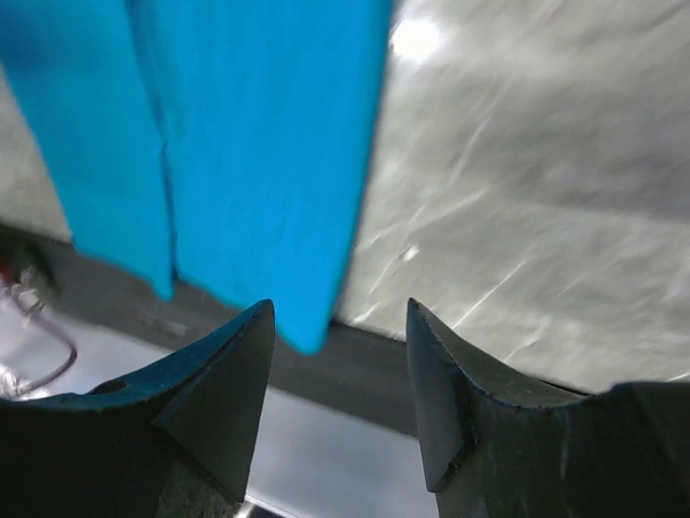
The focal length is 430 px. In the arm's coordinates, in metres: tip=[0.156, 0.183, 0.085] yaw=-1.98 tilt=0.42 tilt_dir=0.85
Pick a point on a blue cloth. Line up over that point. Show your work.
Blue cloth: pixel (262, 89)
Where the gripper would land: (405, 197)
Gap right in the image ~ -0.068 m
Gap up in the image ~ 0.044 m
Image right, in the arm's axes = (cos(yaw), sin(yaw)) = (cos(-1.98), sin(-1.98)) = (-0.398, -0.917)
Image up, in the arm's axes = (-sin(yaw), cos(yaw)) = (0.917, -0.398)
Move = gap right * image right + gap up * image up = -0.068 * (-0.398, -0.917) + 0.044 * (0.917, -0.398) = (0.067, 0.045) m
Target = tip + move = (0.156, 0.183) + (0.067, 0.045) = (0.223, 0.228) m
Distance to move = sqrt(0.067**2 + 0.045**2) = 0.081 m
Lined up already (within 0.02 m)? 0.081 >= 0.02, so no
